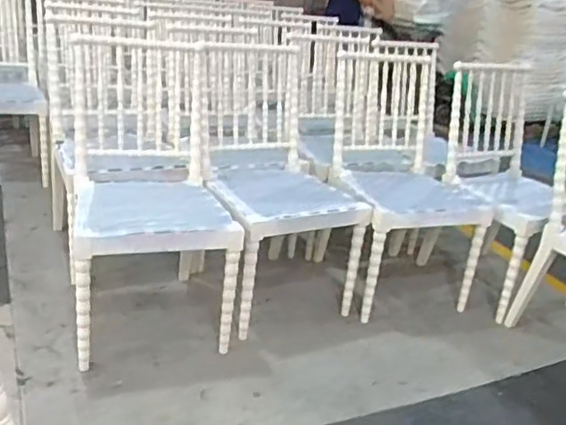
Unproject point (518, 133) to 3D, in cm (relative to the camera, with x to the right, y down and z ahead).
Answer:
(98.7, -33.0, 251.0)

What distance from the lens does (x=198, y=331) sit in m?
1.92

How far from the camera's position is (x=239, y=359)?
186.1 cm

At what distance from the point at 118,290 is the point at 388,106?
4.253ft

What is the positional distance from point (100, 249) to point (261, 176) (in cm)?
76.8

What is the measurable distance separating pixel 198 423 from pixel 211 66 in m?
1.17

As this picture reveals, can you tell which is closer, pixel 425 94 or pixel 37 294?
pixel 37 294

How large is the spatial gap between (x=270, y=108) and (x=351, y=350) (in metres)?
0.93

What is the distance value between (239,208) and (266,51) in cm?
66.4

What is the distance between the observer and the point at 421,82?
8.499 feet

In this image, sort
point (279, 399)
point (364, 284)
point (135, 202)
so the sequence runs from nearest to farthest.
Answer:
1. point (279, 399)
2. point (135, 202)
3. point (364, 284)

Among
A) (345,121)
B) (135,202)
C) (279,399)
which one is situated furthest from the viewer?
(345,121)

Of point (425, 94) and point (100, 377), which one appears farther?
point (425, 94)

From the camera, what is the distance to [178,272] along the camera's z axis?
2303 mm

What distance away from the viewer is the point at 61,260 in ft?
7.56

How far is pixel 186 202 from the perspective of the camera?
192.7cm

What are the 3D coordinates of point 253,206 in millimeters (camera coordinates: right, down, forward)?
(-93, -19, 1906)

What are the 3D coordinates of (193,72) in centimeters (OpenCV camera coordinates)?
(-30.7, -47.6, 204.9)

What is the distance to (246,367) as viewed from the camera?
6.027 feet

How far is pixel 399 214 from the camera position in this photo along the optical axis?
6.601 feet

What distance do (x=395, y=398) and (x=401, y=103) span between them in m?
1.25

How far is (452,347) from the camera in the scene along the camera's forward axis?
6.996 ft

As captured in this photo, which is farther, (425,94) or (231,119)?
(425,94)
